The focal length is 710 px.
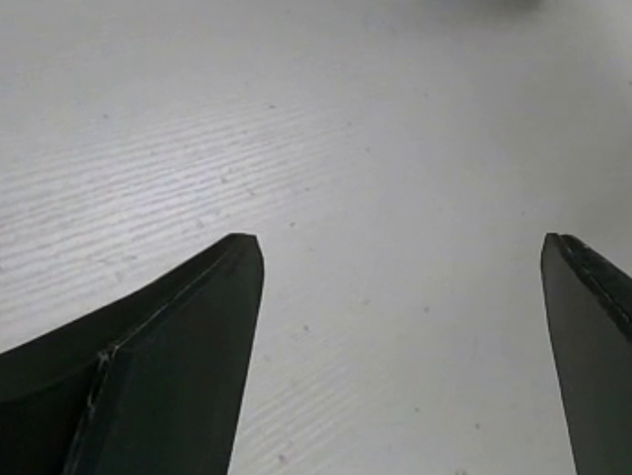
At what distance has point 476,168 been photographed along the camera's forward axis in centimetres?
41.3

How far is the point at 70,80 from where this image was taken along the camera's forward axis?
13.14 inches

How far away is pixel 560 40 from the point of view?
0.48m

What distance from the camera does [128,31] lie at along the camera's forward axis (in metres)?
0.35

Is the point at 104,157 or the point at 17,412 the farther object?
the point at 104,157

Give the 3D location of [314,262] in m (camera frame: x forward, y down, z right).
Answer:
(0.354, 0.012, 0.000)

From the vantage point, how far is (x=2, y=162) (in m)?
0.31

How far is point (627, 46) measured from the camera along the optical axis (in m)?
0.52

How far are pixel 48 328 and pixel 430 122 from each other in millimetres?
227

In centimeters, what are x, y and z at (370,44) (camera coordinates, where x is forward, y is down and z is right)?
(41.1, -11.3, 3.2)

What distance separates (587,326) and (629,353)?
23 millimetres

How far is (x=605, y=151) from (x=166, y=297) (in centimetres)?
42.4

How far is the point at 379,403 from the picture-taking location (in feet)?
1.13

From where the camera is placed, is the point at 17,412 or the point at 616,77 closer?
the point at 17,412

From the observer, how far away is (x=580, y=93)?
475mm

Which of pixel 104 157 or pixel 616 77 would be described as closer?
pixel 104 157

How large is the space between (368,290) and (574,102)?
0.726 ft

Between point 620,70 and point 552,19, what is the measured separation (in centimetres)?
6.8

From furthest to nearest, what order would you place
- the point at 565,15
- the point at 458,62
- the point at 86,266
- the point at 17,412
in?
the point at 565,15 > the point at 458,62 > the point at 86,266 > the point at 17,412

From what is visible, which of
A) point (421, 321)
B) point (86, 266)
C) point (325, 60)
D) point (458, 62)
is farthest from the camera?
point (458, 62)

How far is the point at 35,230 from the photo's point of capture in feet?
1.01

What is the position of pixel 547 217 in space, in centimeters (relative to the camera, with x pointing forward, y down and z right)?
(42.5, -1.2, 14.2)

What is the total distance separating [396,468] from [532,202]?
180mm
